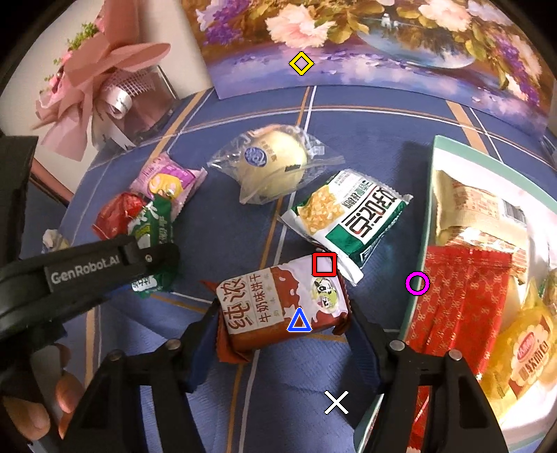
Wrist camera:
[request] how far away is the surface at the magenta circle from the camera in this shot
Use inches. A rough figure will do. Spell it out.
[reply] Four inches
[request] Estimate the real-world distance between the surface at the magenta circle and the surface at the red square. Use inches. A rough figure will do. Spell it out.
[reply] Two inches
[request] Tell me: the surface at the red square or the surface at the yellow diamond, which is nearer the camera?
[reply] The surface at the red square
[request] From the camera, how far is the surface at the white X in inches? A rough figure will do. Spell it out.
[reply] Four inches
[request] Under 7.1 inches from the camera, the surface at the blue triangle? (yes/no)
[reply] Yes
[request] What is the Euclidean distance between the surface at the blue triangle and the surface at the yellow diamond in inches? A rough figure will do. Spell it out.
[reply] Twelve inches
